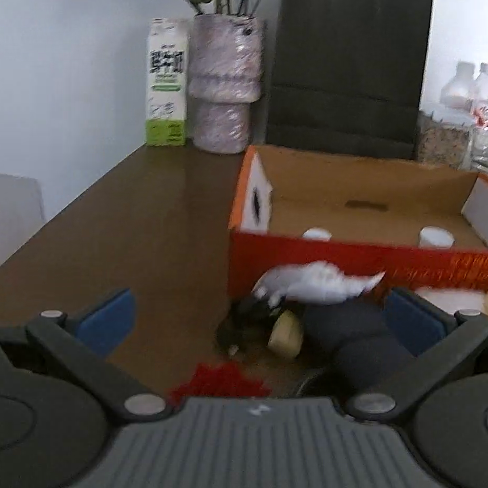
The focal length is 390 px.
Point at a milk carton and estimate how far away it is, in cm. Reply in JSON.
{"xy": [166, 84], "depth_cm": 67.3}
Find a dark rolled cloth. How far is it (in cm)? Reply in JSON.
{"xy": [359, 341], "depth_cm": 23.2}
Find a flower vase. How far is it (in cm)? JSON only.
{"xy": [225, 89], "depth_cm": 64.1}
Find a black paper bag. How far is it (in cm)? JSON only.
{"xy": [348, 63], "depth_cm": 61.6}
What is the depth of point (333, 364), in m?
0.231
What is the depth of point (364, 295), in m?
0.308
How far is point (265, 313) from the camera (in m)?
0.299
